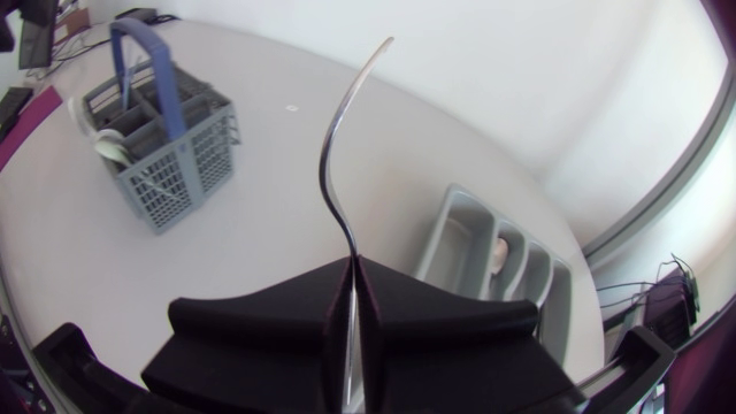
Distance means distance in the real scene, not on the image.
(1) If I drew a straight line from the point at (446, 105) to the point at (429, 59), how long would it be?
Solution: 12.9 cm
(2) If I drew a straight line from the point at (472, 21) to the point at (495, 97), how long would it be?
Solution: 19.8 cm
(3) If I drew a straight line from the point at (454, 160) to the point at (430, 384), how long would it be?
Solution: 51.5 cm
